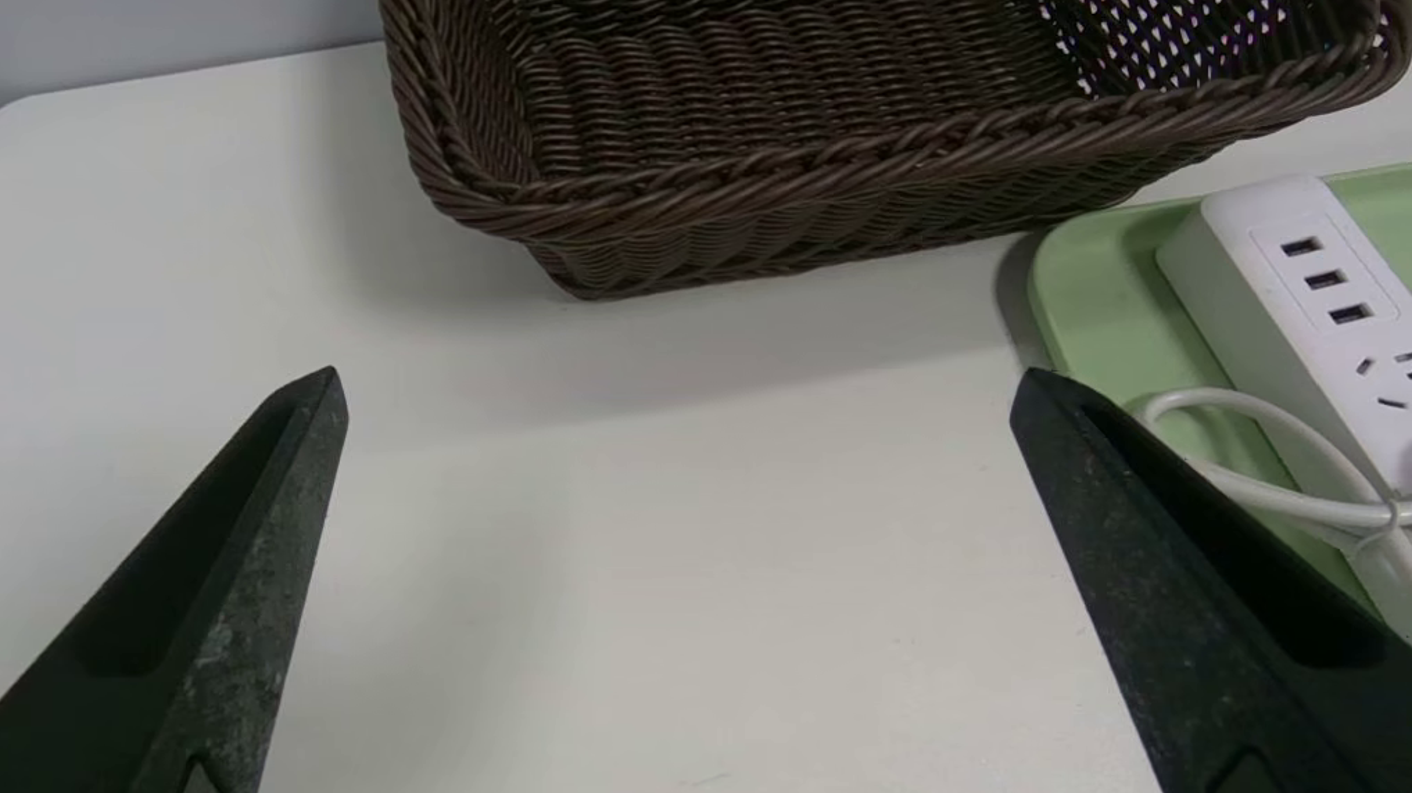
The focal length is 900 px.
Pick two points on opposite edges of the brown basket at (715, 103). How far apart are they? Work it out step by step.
True span ≈ 26.5 cm
Edge pixels: (401, 112), (1319, 112)
Span in the image = 1319 - 401 = 918 px
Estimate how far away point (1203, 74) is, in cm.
31.4
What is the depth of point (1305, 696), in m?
0.070
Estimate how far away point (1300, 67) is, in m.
0.251
